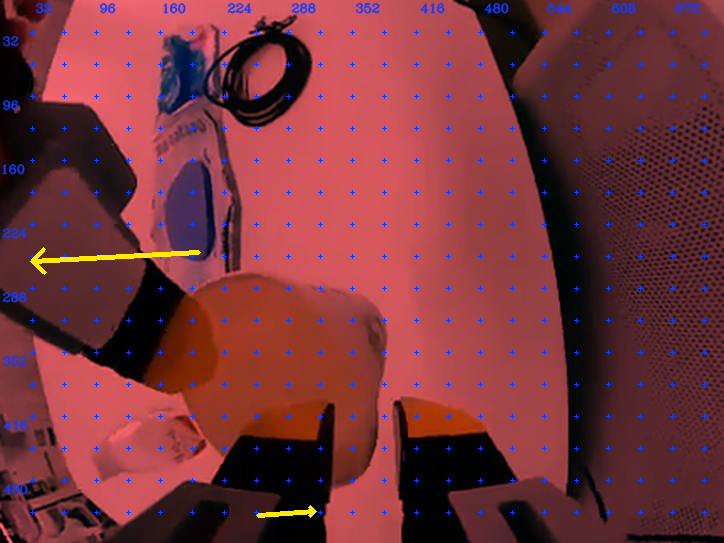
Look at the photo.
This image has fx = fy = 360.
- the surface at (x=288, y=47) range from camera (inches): 11.7
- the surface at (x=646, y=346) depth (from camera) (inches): 6.1
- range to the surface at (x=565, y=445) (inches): 8.9
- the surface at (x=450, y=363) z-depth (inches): 10.3
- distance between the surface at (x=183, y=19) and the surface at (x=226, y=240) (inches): 15.0
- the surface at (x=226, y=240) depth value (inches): 12.9
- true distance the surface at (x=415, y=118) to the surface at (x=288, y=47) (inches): 6.2
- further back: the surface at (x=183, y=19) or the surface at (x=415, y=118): surface at (x=183, y=19)
